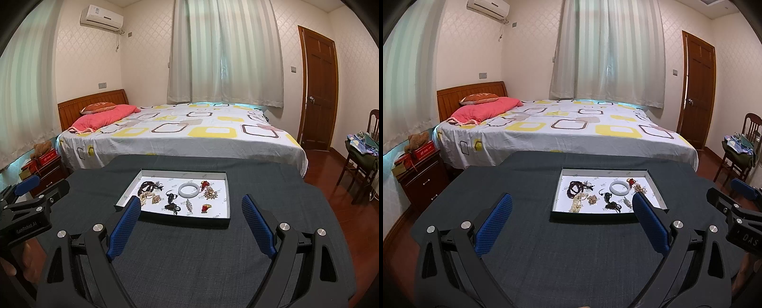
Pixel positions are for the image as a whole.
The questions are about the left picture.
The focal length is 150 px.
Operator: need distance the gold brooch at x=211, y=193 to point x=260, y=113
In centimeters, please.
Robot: 155.1 cm
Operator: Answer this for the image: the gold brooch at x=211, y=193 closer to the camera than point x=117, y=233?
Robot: No
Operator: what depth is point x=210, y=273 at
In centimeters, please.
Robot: 22.8 cm
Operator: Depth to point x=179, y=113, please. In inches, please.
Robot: 55.6 in
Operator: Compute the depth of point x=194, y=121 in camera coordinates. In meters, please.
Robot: 1.045 m
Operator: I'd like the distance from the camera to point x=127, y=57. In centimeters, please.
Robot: 186.6 cm
